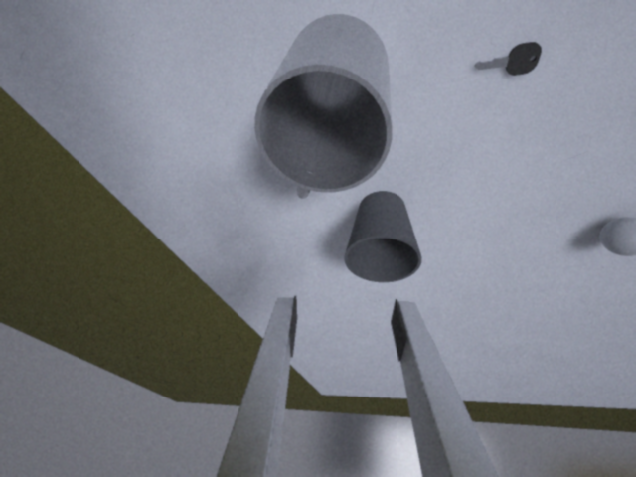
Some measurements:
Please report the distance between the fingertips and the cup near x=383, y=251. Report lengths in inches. approximately 8.7 inches
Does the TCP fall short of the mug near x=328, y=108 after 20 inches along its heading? no
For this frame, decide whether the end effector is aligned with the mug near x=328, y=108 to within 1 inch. no
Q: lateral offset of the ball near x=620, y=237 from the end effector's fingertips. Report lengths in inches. right by 10.9 inches
